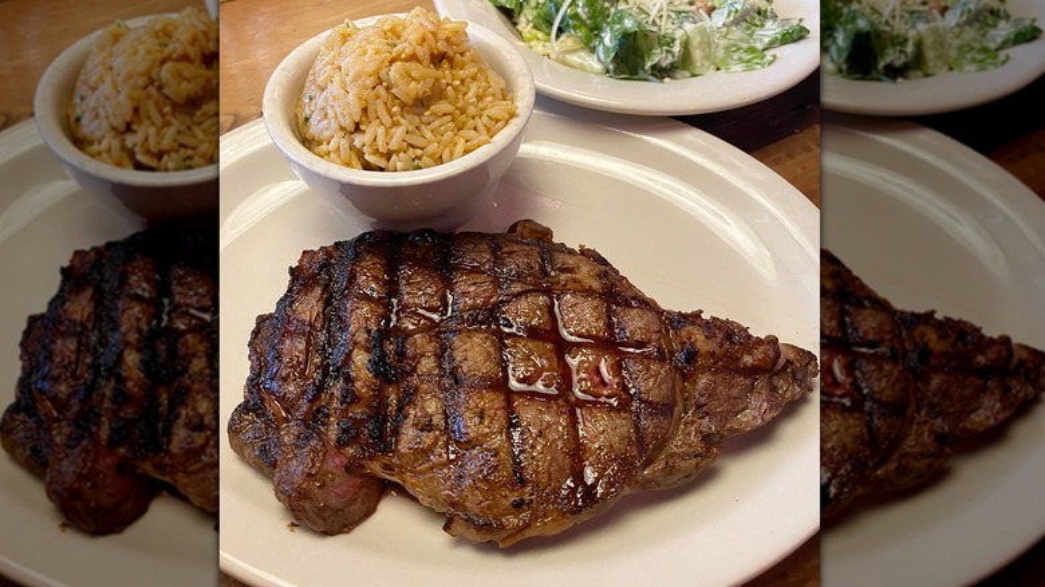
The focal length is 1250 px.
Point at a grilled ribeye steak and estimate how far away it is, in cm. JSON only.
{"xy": [491, 382], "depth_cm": 48.9}
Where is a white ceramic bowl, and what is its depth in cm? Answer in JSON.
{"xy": [409, 186], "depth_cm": 50.7}
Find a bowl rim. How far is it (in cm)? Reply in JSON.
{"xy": [393, 178], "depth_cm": 50.4}
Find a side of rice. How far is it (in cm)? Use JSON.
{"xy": [401, 95], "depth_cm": 50.7}
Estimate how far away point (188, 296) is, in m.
0.515
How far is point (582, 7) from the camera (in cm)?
65.4
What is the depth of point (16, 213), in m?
0.484
